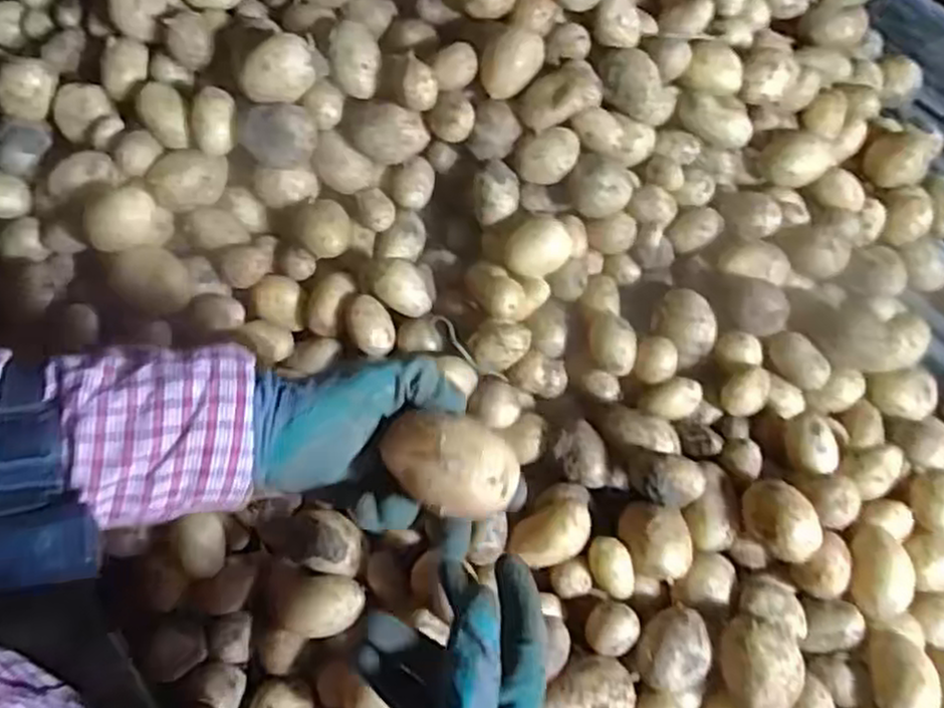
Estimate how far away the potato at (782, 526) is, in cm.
51.2
